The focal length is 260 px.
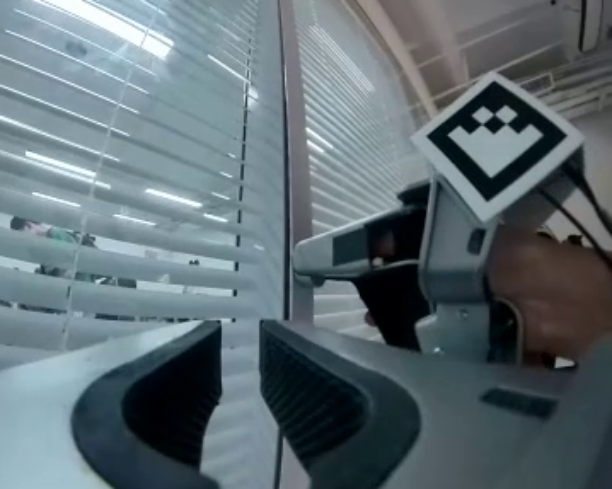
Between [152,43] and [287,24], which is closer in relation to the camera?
[152,43]

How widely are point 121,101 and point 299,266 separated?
182 millimetres

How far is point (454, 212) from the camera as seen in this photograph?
113 mm

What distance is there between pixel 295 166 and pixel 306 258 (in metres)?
0.104

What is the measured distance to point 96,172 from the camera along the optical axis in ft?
0.404

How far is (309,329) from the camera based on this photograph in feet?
0.351

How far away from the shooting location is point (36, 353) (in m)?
0.090

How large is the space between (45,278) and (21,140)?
85 millimetres

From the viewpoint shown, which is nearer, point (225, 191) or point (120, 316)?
point (120, 316)

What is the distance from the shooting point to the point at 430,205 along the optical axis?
0.120 m

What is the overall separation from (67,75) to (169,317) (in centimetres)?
18.7

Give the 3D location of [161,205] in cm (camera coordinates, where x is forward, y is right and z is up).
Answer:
(16.0, -10.1, 2.5)

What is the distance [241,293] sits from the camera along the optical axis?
0.685ft

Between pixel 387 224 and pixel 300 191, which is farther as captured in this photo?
pixel 300 191

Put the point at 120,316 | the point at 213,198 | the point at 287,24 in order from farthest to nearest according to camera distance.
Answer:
1. the point at 287,24
2. the point at 213,198
3. the point at 120,316

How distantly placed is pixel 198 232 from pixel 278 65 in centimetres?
22.5

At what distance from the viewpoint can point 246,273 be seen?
216 mm

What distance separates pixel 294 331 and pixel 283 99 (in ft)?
0.799

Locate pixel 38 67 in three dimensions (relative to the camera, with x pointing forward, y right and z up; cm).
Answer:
(8.3, -17.1, 11.1)

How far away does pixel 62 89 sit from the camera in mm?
99

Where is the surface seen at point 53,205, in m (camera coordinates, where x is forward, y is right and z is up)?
(0.102, -0.142, 0.016)

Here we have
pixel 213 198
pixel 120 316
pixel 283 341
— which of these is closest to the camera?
pixel 283 341

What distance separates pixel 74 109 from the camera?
0.108 metres
